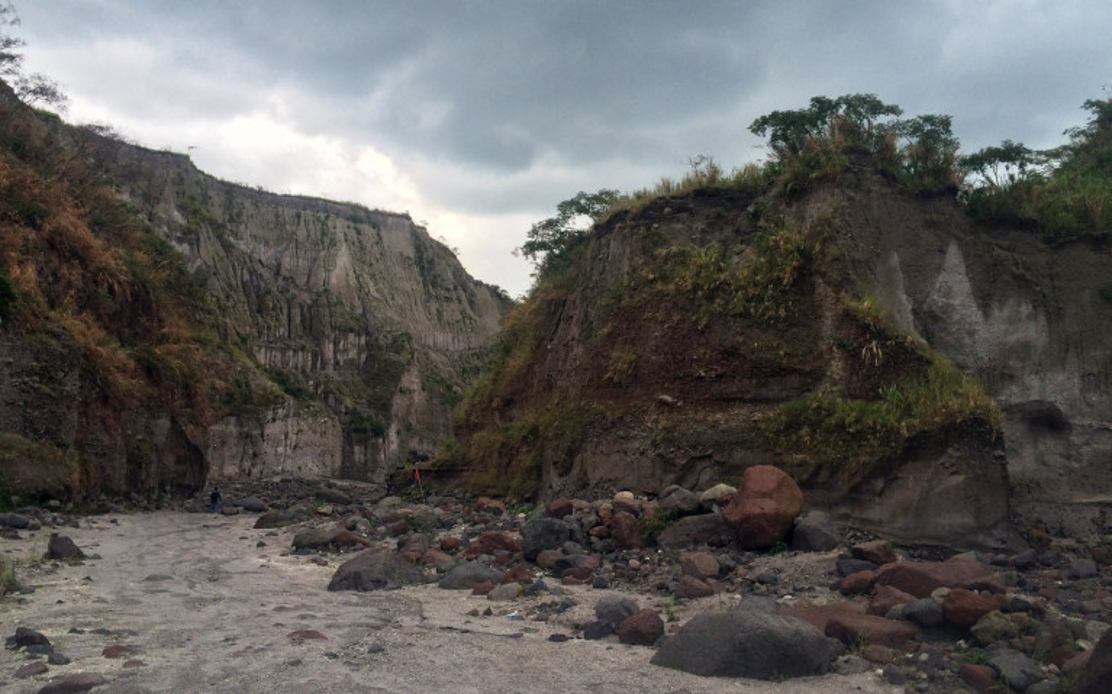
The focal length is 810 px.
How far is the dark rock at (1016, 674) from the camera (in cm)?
560.0
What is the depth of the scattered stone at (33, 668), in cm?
583.0
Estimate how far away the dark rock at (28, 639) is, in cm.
649.2
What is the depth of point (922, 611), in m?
6.707
